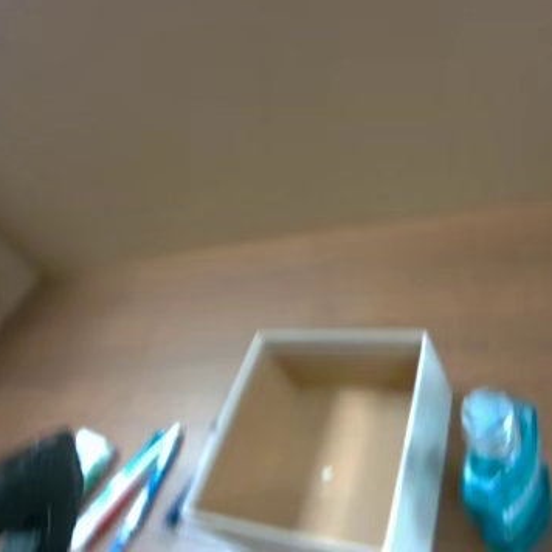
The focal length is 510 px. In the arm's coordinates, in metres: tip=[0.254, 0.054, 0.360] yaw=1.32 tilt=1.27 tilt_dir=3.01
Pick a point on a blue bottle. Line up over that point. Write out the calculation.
Blue bottle: pixel (503, 469)
Spot straight below the gripper: below the image
Gap right in the image ≈ 0.021 m
Gap up in the image ≈ 0.108 m
Image right, in the arm's axes = (cos(yaw), sin(yaw)) = (cos(1.32), sin(1.32)) = (0.248, 0.969)
Image up, in the arm's axes = (-sin(yaw), cos(yaw)) = (-0.969, 0.248)
Move = gap right · image right + gap up · image up = 0.021 · (0.248, 0.969) + 0.108 · (-0.969, 0.248) = (-0.099, 0.047) m
New position = tip + move = (0.254, 0.054) + (-0.099, 0.047) = (0.155, 0.101) m
Distance to move = √((-0.099)² + 0.047²) = 0.110 m
Already lined up (within 0.02 m)? 0.110 ≥ 0.02, so no
